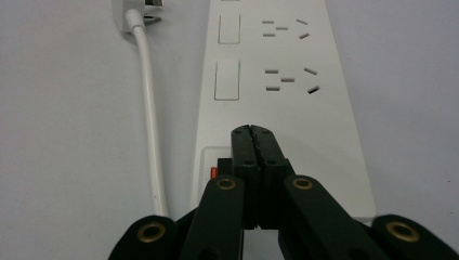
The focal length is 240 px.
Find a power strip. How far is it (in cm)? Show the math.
Location: (274, 89)
Edge pixels: (200, 99), (351, 111)
Size in pixels = √((351 − 200)² + (111 − 99)²) = 151 px
True size ≈ 8.4 cm
Depth = focal length × true size / size in pixels = 240 × 8.4 / 151 = 13.4 cm
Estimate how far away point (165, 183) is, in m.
0.136
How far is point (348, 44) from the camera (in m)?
0.185
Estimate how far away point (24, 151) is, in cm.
14.7
